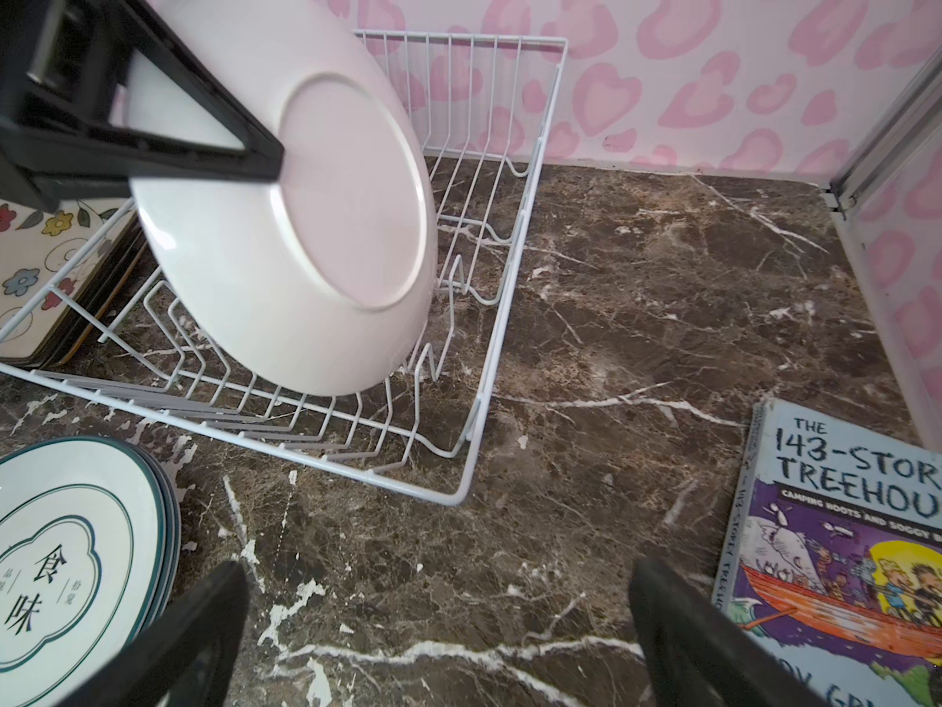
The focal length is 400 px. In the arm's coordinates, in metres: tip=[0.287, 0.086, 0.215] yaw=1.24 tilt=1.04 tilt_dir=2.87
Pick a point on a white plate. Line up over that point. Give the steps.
White plate: pixel (13, 592)
Going straight down, the gripper lands at: (459, 608)
Error right in the picture ≈ -0.315 m
Error up in the picture ≈ 0.009 m
Picture right, in the arm's axes = (cos(yaw), sin(yaw)) = (cos(1.24), sin(1.24)) = (0.325, 0.946)
Picture up, in the arm's axes = (-sin(yaw), cos(yaw)) = (-0.946, 0.325)
Move = error right · picture right + error up · picture up = -0.315 · (0.325, 0.946) + 0.009 · (-0.946, 0.325) = (-0.111, -0.295) m
Goal = tip + move = (0.287, 0.086) + (-0.111, -0.295) = (0.176, -0.209) m
Length of the move = √((-0.111)² + (-0.295)²) = 0.315 m
Lined up before moving (within 0.02 m)? 0.315 ≥ 0.02, so no
